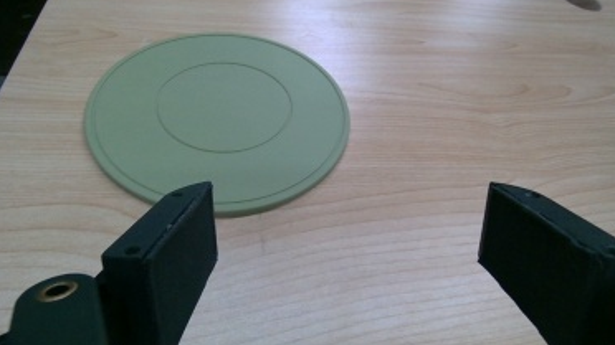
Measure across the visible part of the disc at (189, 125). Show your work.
Physical size ≈ 15.3 cm
Edge pixels: (85, 125), (348, 125)
Size in pixels = 348 - 85 = 263 px
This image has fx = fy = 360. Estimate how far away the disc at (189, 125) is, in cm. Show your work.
Depth = focal length * physical size / size in pixels = 360 * 15.3 / 263 = 20.9 cm
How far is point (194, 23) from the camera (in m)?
0.280
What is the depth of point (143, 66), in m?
0.235
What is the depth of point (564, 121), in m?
0.276
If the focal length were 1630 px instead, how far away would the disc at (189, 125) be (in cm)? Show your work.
Depth = focal length * physical size / size in pixels = 1630 * 15.3 / 263 = 94.8 cm
